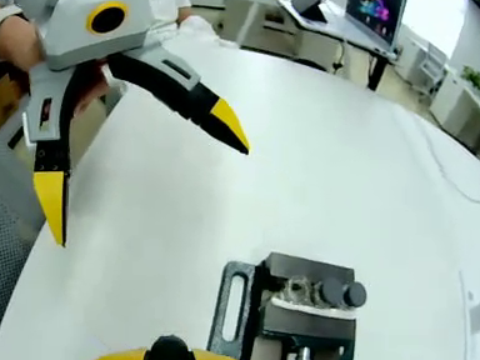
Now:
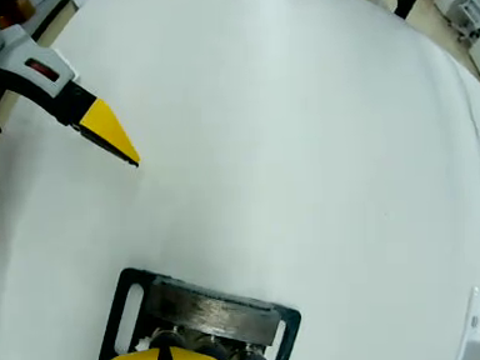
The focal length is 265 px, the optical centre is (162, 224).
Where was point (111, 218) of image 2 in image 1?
[208, 227]
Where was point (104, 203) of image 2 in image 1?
[200, 216]
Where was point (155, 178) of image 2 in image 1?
[237, 200]
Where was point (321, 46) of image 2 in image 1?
[324, 119]
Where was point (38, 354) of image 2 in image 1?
hidden
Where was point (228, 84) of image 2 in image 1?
[272, 142]
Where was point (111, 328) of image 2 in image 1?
[220, 314]
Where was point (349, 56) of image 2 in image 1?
[343, 124]
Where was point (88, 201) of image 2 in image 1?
[185, 215]
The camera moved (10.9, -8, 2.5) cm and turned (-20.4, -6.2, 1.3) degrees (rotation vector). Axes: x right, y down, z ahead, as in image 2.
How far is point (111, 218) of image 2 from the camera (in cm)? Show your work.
Same point in image 1: (208, 227)
Lens distortion: small
Corrected for the turn = (208, 227) rotated by (20.4, 6.2, -1.3) degrees = (241, 126)
Parallax in x = 241 - 111 = 130 px
Pixels from centre = 241 - 162 = 79 px
Depth = (focal length * move right - pixels from centre * move ahead) / parallax = (265 * 10.9 - 79 * 2.5) / 130 = (2888.5 - 197.5) / 130 = 2691 / 130 = 20.7 cm
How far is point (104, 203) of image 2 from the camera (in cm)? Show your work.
Same point in image 1: (200, 216)
Lens distortion: small
Corrected for the turn = (200, 216) rotated by (20.4, 6.2, -1.3) degrees = (233, 113)
Parallax in x = 233 - 104 = 129 px
Pixels from centre = 233 - 162 = 71 px
Depth = (focal length * move right - pixels from centre * move ahead) / parallax = (265 * 10.9 - 71 * 2.5) / 129 = (2888.5 - 177.5) / 129 = 2711 / 129 = 21.0 cm
